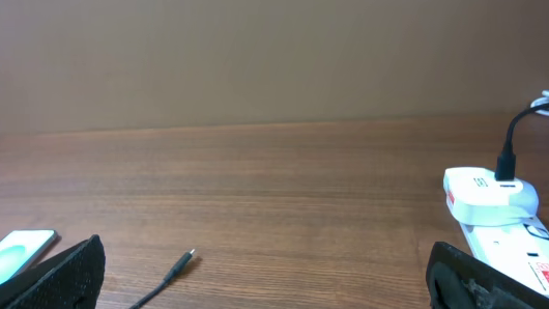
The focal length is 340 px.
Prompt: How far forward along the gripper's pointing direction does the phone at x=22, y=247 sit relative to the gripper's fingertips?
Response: 22.6 cm

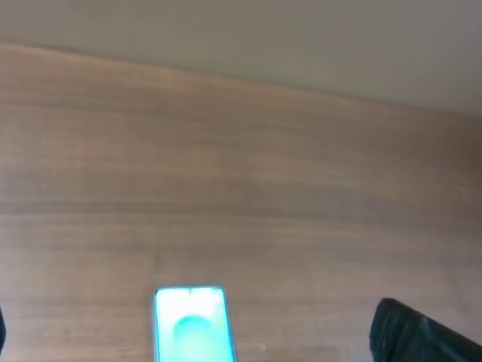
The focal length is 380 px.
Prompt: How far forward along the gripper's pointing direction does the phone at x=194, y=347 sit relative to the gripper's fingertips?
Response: 16.9 cm

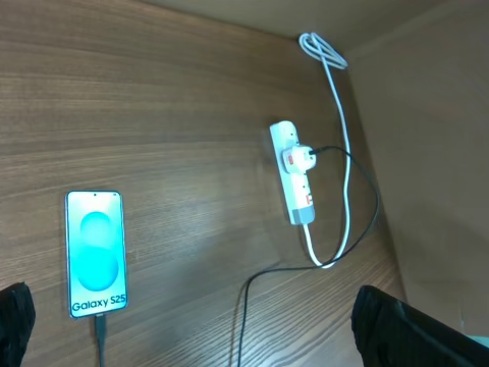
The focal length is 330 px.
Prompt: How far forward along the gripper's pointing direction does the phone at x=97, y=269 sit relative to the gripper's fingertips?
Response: 23.5 cm

